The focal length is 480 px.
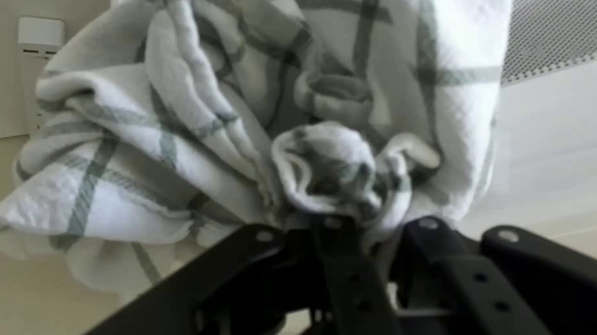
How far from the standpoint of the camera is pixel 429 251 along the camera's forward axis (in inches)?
4.57

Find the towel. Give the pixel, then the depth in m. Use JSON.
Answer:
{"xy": [233, 153], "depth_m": 0.138}

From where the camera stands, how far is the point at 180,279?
0.102 metres

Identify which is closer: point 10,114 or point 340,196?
point 340,196

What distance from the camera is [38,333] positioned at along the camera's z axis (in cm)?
59.0

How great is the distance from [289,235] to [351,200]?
0.020 meters

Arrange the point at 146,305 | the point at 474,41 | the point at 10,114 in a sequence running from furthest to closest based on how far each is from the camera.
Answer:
the point at 10,114
the point at 474,41
the point at 146,305

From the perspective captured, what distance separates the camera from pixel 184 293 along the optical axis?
9.8 centimetres

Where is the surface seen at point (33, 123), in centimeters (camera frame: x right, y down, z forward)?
(-35.1, -5.9, 60.8)

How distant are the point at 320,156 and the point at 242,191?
0.094 ft

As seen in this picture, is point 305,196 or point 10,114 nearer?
point 305,196

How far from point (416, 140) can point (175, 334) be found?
0.269ft

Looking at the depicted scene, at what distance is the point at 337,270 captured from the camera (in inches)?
3.96

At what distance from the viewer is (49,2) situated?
1.415 ft

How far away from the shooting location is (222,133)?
0.136 m

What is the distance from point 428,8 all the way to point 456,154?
4.0cm

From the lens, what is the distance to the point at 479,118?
13.2 cm

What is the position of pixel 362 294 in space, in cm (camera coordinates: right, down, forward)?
(1.2, 2.4, 9.4)
